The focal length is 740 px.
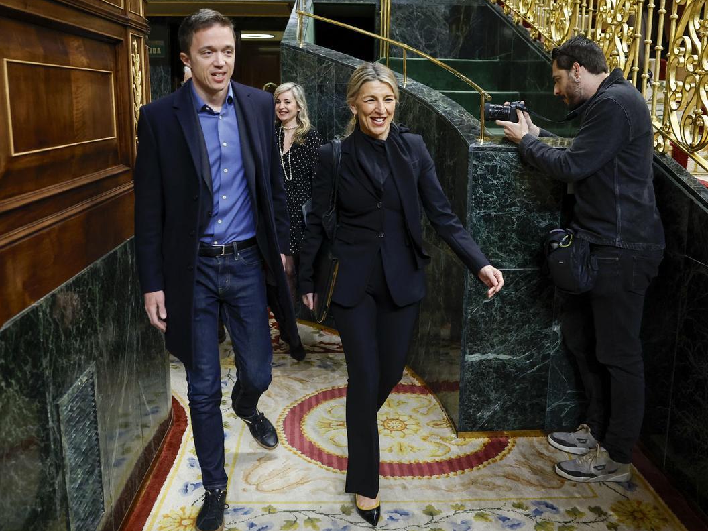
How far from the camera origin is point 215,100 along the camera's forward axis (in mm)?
2697

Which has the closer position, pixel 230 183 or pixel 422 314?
pixel 230 183

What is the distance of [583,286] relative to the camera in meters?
3.07

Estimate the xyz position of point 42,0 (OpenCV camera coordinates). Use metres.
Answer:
(-0.92, -0.78, 2.17)

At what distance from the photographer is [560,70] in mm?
3190

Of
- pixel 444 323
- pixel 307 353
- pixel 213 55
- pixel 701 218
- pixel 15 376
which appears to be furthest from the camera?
pixel 307 353

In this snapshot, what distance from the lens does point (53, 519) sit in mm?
2179

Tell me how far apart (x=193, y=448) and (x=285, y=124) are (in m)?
2.04

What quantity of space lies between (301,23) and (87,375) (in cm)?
391

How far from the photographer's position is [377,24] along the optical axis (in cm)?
905

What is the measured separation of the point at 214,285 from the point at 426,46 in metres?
6.36

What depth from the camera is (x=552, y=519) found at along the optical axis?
298 centimetres

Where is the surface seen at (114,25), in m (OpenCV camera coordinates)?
(-0.94, -0.95, 2.91)

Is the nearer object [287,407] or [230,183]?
[230,183]

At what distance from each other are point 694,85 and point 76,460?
9.55 feet

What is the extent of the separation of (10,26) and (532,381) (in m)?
2.77

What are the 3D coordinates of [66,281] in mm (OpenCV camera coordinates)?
(-908, 50, 2325)

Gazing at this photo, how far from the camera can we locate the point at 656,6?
7.86 metres

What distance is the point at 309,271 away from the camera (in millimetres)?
2919

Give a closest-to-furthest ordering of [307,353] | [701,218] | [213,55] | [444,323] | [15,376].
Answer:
[15,376], [213,55], [701,218], [444,323], [307,353]

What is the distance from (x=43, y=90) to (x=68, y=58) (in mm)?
269

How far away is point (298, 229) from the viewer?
15.0ft

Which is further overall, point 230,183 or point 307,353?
point 307,353
